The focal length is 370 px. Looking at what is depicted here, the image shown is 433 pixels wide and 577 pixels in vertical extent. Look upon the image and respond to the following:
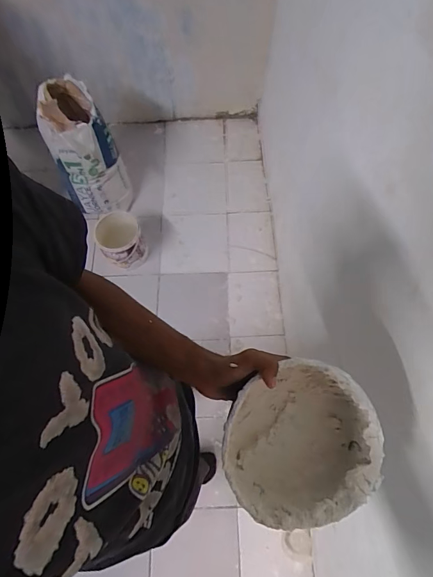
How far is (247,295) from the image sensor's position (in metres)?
1.44

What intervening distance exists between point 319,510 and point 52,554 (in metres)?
0.30

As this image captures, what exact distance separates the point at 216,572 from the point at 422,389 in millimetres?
1027

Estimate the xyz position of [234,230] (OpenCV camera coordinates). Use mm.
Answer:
(73, -241, 1523)

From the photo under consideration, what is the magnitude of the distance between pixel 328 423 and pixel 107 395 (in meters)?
0.31

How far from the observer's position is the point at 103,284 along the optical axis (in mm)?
476

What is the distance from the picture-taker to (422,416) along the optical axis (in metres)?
0.49

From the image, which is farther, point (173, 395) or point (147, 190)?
point (147, 190)

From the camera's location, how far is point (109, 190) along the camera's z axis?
1470 mm

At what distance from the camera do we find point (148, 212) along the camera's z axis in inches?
59.73

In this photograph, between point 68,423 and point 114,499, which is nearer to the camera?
point 68,423

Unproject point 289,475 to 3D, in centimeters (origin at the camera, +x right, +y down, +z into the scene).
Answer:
(9.5, 24.6, 47.9)

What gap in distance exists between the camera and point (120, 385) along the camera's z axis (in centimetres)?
34.5

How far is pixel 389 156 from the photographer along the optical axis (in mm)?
552

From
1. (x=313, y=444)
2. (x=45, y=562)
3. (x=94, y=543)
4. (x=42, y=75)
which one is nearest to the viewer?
(x=45, y=562)

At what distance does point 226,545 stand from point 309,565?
0.847 feet

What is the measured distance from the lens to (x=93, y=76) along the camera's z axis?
1530mm

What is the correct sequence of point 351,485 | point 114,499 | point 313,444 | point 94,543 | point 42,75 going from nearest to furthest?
point 94,543, point 114,499, point 351,485, point 313,444, point 42,75

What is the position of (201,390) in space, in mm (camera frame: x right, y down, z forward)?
(-19, 132, 471)

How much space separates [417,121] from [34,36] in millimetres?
1277

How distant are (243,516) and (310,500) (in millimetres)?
841

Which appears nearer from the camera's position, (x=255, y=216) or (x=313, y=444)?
(x=313, y=444)

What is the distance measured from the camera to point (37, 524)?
0.23 metres
